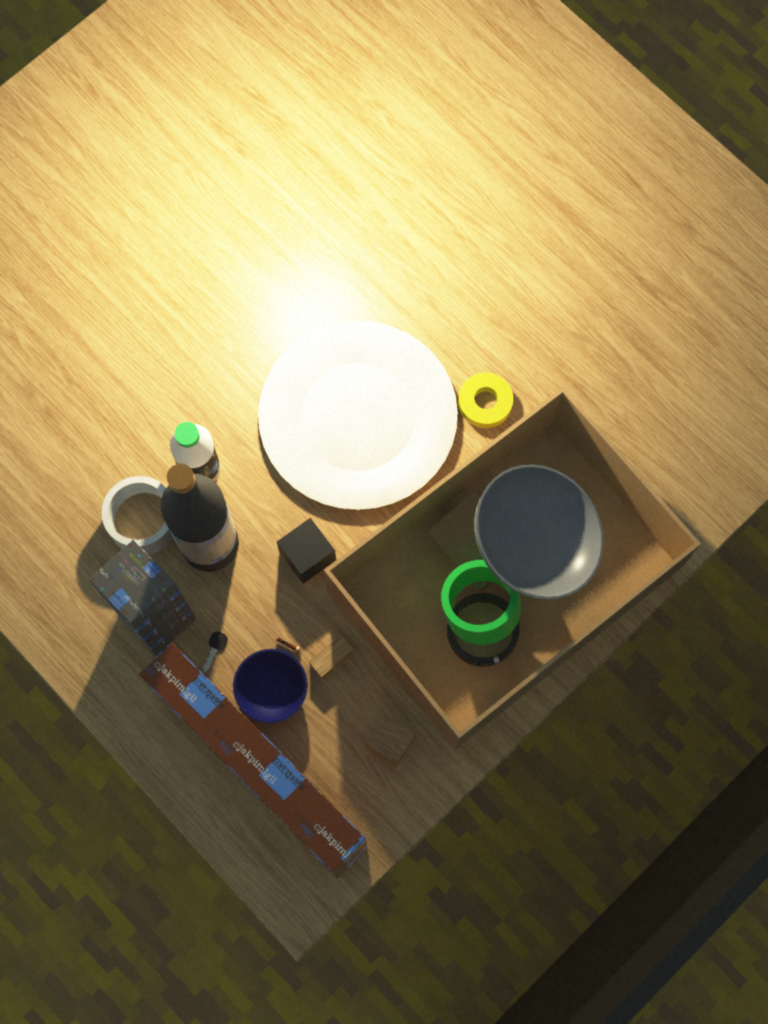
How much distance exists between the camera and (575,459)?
80.74 inches

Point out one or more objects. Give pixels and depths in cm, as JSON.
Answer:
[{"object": "bottle", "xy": [199, 519], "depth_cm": 181.5}, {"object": "key", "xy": [215, 646], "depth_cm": 198.4}]

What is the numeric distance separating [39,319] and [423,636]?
0.676 m

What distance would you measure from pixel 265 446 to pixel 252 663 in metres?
0.289

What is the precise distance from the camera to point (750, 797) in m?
2.248

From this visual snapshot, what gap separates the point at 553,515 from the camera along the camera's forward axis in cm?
194.3

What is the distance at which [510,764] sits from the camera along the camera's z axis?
2.699 m

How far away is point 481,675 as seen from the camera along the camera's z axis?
197.4 cm

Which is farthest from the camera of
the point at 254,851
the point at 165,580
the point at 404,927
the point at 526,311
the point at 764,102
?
the point at 764,102

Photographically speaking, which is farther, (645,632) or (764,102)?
(764,102)

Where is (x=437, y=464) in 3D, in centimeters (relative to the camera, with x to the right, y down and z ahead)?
(7.0, -6.2, 203.6)

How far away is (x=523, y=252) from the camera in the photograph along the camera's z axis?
2133 millimetres

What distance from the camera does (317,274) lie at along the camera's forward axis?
83.67 inches

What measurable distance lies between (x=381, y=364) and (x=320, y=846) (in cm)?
67.2

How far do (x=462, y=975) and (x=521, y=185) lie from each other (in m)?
1.307

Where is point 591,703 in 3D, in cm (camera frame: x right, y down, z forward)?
(36.3, 33.5, 272.7)

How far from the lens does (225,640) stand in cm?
198.6

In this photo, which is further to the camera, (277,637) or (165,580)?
(277,637)
